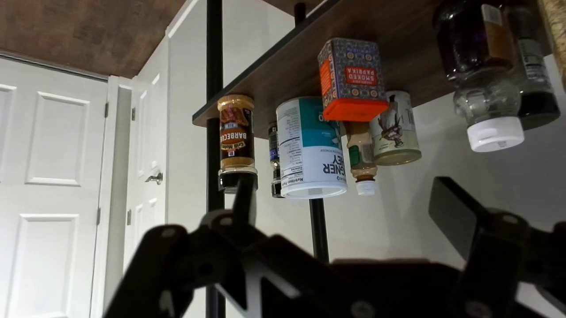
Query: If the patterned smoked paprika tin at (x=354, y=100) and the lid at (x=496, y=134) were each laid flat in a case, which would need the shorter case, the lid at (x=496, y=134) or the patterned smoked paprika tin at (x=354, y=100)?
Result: the lid
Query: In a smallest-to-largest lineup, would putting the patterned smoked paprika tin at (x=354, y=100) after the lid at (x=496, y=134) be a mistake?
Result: no
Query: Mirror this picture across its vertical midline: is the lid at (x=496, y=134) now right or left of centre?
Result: left
